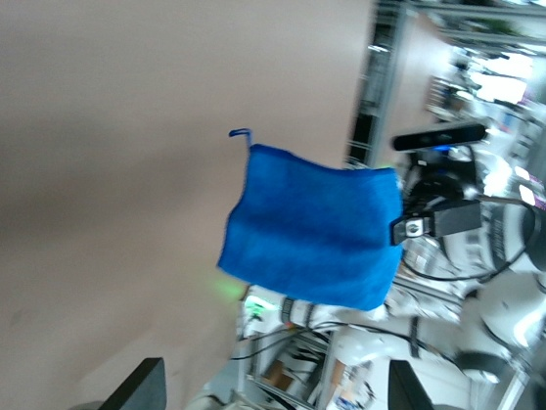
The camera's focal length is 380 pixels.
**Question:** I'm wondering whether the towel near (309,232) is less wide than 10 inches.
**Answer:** yes

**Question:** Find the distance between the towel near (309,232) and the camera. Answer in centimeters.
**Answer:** Somewhere near 42.1 centimeters.

